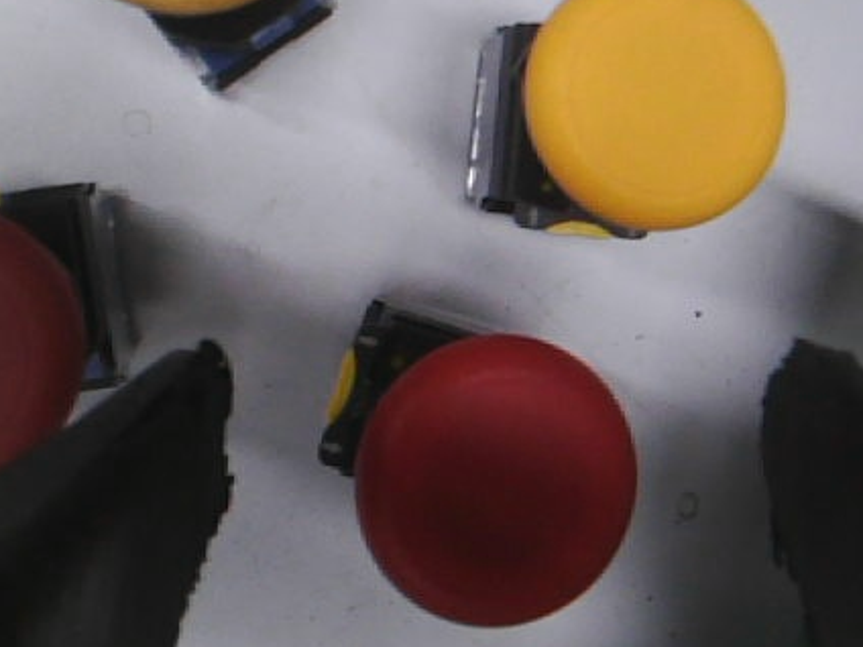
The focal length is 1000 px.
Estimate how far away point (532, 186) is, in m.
0.17
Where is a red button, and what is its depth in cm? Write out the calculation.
Position in the image: (497, 454)
Opposite edges: (496, 336), (496, 623)
Apparent size = 623 - 336 = 287 px
Physical size ≈ 3.8 cm
Distance from the camera = focal length × physical size / apparent size = 1000 × 3.8 / 287 = 13.2 cm
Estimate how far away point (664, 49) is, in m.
0.14
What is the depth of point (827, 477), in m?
0.10
